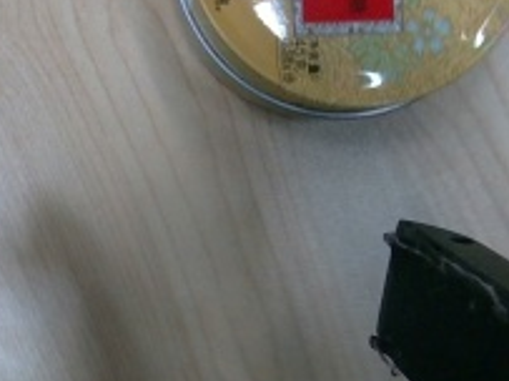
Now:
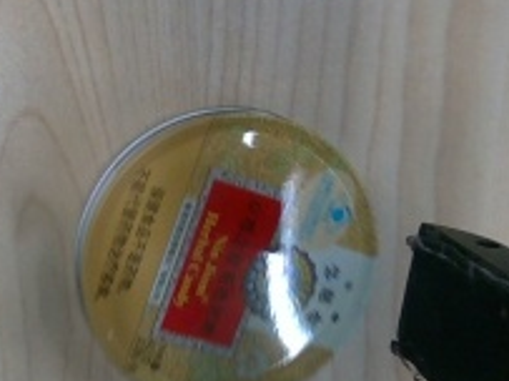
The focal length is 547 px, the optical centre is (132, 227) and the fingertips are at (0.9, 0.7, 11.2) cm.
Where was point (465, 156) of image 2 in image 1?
out of view
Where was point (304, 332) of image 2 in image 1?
out of view
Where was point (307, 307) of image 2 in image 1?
out of view
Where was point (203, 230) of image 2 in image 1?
out of view
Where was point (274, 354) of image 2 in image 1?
[451, 11]
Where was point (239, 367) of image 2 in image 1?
[414, 40]
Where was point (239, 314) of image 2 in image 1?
out of view
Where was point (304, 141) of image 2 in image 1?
out of view
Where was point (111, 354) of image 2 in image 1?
[258, 74]
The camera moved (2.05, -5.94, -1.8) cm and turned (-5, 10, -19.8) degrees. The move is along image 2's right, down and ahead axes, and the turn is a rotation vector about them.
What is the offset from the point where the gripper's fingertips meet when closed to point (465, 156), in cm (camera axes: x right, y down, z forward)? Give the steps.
Same point in image 1: out of view, so can't triangulate
Depth by eye ≈ 15.3 cm
Right of the camera = (x - centre x) × depth / focal length = (465 - 132) × 15.3 / 547 = 9.3 cm
Down from the camera = (y - centre y) × depth / focal length = (156 - 227) × 15.3 / 547 = -2.0 cm
Offset = (right, down, depth) - fingertips = (9.3, -2.0, 15.3) - (0.9, 0.7, 11.2) = (8.4, -2.7, 4.1) cm
If I closed now, would that point be between the fingertips? no
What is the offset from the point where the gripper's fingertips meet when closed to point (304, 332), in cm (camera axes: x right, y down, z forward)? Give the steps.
Same point in image 1: out of view, so can't triangulate
Depth by eye ≈ 12.6 cm
Right of the camera = (x - centre x) × depth / focal length = (304 - 132) × 12.6 / 547 = 4.0 cm
Down from the camera = (y - centre y) × depth / focal length = (332 - 227) × 12.6 / 547 = 2.4 cm
Offset = (right, down, depth) - fingertips = (4.0, 2.4, 12.6) - (0.9, 0.7, 11.2) = (3.1, 1.7, 1.4) cm
If I closed now, would that point be between the fingertips? no
